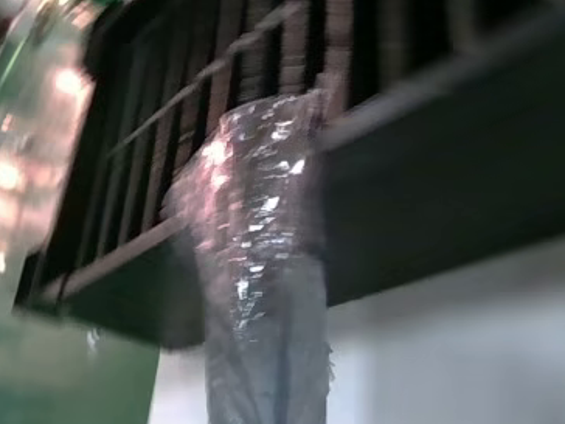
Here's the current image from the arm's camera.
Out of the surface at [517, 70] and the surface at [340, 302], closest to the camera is the surface at [517, 70].
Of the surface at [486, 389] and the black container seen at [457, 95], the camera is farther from the surface at [486, 389].
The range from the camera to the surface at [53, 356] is 3.211m.
